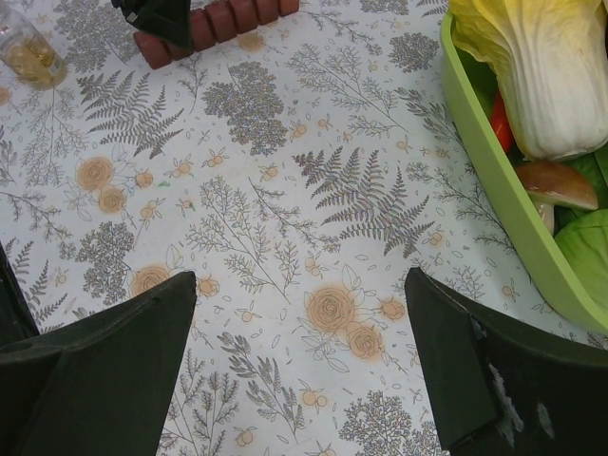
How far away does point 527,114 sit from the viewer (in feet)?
1.008

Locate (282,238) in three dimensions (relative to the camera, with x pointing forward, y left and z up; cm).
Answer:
(36.5, 2.1, -0.7)

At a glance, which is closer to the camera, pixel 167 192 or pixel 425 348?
pixel 425 348

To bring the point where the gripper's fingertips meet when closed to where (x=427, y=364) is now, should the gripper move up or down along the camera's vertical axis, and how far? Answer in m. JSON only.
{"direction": "down", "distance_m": 0.025}

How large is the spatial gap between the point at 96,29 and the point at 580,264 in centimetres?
58.2

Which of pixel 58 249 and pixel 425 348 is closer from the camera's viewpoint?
pixel 425 348

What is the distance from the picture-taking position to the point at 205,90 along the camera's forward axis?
0.429 meters

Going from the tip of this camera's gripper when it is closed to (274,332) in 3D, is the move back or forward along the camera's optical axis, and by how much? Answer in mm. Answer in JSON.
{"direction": "forward", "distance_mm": 186}

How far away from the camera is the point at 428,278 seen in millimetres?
131

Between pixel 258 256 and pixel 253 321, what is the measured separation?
2.40 inches

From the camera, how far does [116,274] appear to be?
0.360 metres

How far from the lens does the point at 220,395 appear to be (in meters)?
0.320

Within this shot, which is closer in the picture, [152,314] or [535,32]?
[152,314]

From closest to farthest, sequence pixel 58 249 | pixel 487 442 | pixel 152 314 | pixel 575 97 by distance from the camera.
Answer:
pixel 487 442 < pixel 152 314 < pixel 575 97 < pixel 58 249

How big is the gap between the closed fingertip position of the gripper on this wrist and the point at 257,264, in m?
0.213

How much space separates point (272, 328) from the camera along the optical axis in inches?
13.26

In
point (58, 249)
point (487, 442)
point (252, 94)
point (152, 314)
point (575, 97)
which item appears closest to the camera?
point (487, 442)

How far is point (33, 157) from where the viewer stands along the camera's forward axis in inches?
16.09

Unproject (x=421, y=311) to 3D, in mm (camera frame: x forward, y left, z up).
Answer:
(131, -41, -28)

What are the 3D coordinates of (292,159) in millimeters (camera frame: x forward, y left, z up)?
(394, 13, 77)

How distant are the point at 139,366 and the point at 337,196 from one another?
0.298 metres

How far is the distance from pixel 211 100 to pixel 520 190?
0.328m

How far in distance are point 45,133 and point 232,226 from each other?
0.824 ft

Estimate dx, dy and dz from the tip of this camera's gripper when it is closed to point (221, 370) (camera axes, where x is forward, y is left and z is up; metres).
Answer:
(0.177, 0.071, -0.102)

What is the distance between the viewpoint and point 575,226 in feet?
0.959

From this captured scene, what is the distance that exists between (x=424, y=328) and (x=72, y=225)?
37.7 centimetres

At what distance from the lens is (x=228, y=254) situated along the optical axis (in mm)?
362
